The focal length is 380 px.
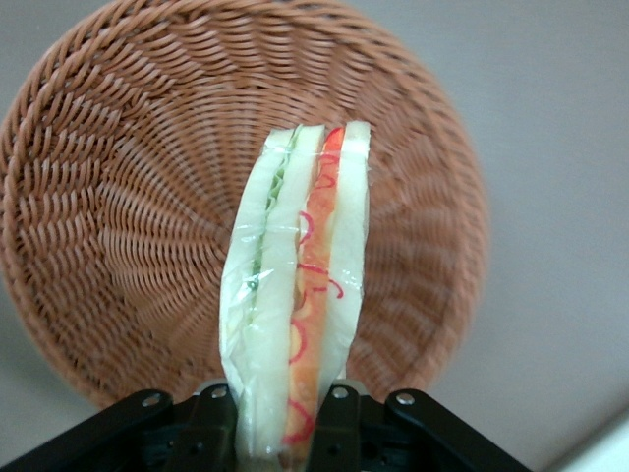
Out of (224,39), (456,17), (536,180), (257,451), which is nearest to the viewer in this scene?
(257,451)

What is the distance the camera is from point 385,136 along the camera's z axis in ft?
0.772

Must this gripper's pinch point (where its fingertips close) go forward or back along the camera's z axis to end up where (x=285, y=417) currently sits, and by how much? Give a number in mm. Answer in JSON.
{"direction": "back", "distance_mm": 54}

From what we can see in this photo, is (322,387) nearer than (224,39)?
Yes

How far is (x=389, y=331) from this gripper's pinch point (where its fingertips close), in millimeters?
122

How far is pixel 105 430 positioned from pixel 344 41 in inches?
7.56

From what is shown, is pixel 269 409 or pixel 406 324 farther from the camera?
pixel 406 324

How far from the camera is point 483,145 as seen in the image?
25.3 cm

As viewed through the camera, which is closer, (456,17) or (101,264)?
(456,17)

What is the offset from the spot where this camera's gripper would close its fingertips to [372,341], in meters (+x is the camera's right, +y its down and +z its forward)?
(0.052, 0.020, 0.110)

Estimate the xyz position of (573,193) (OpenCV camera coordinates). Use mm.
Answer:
(175, -33, 258)

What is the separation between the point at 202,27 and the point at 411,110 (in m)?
0.122

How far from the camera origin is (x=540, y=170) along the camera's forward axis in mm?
255

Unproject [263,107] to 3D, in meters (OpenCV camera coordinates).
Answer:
(-0.034, -0.085, 0.243)

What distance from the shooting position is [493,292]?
279 mm

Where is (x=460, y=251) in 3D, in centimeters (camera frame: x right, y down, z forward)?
(8.4, 0.6, 22.2)

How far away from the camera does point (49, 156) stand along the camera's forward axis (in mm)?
230

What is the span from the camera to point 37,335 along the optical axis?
0.796 ft

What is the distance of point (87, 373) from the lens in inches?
10.05

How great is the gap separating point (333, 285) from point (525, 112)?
0.666 feet

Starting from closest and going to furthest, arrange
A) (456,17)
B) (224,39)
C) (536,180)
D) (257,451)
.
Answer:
(257,451), (224,39), (456,17), (536,180)

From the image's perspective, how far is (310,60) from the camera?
21.8cm

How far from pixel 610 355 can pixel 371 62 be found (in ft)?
0.916

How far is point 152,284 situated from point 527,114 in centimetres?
28.0

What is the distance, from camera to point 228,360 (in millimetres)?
119

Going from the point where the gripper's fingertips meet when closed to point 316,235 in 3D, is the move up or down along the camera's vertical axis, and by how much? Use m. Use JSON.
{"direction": "up", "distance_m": 0.054}

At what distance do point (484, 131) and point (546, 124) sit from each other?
4.0 cm
